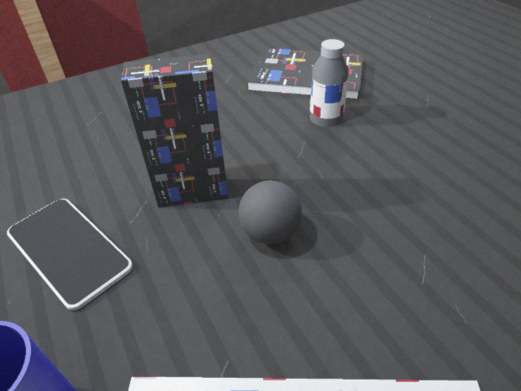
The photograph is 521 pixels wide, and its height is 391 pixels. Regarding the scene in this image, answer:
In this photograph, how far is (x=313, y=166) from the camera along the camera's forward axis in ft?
1.852

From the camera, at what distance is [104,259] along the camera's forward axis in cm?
45.5

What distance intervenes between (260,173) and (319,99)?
142 mm

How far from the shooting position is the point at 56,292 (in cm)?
42.7

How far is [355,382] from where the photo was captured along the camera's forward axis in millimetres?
361

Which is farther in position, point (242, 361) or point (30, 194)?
point (30, 194)

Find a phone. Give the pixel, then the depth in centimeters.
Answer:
(69,252), 46.3 centimeters

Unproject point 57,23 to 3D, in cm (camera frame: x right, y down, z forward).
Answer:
(-82.7, -70.1, 171.7)

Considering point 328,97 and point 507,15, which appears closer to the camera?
point 328,97

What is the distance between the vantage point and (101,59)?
6.202 ft

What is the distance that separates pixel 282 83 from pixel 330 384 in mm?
478

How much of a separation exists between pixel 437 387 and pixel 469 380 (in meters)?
0.029

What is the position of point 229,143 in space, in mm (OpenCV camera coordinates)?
(-45, -74, 607)

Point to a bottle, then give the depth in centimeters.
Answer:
(329,85), 57.9 centimeters

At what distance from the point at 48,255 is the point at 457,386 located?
0.423 metres

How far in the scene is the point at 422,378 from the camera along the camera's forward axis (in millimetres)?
361

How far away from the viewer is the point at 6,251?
478 mm

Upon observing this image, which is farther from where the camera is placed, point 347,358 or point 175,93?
point 175,93

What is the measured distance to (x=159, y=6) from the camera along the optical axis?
2843mm
